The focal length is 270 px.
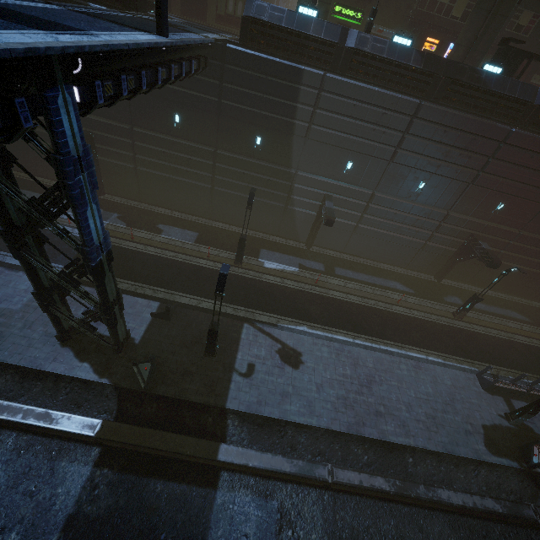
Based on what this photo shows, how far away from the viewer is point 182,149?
19484 millimetres

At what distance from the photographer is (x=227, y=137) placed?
18781 millimetres

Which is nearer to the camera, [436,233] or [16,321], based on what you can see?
[16,321]

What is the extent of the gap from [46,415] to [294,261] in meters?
16.7

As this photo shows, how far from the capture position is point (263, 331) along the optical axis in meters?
16.1

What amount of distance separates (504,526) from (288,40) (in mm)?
27086

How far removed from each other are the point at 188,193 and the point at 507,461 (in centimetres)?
2584

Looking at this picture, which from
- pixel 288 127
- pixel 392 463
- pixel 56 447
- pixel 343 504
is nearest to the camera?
pixel 56 447

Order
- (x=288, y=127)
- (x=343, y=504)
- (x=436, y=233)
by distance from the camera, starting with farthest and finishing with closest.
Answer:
(x=436, y=233) > (x=288, y=127) > (x=343, y=504)

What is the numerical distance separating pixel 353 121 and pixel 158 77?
39.2 feet

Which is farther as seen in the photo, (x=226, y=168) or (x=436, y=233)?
(x=436, y=233)

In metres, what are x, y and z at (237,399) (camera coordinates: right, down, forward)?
(-1.55, 6.20, 12.92)

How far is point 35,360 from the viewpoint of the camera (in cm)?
1221

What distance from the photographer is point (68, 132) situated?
6789 mm

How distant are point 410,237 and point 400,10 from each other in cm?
1811

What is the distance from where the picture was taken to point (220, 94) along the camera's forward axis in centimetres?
1733

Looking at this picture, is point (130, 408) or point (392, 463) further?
point (392, 463)

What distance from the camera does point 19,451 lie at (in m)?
10.7

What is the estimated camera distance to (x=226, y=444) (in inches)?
465

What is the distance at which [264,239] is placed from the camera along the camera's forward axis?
2294cm

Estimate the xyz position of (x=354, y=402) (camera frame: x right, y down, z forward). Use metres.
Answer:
(4.43, 6.94, 14.10)

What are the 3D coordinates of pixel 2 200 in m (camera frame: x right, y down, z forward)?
(-8.17, -2.13, 8.26)

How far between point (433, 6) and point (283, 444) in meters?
32.7
